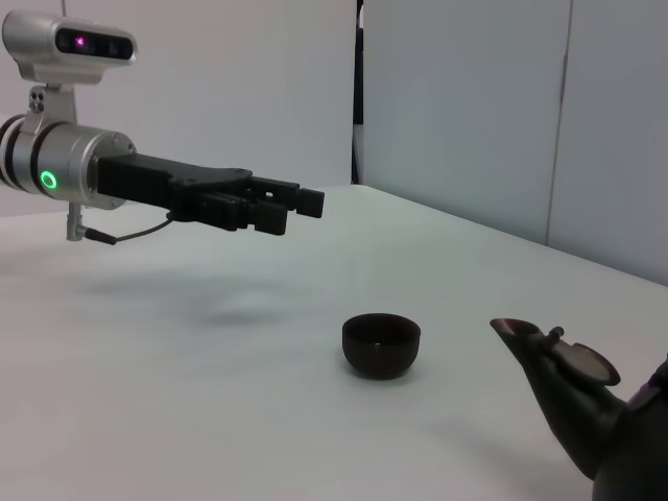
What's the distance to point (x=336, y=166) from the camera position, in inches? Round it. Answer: 39 in.
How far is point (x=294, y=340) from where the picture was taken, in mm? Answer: 463 mm.
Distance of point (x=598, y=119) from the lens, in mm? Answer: 630 mm.
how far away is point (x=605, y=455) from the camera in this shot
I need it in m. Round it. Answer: 0.23 m.
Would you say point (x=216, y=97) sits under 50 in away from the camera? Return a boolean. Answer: True
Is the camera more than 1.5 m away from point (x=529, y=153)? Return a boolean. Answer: False
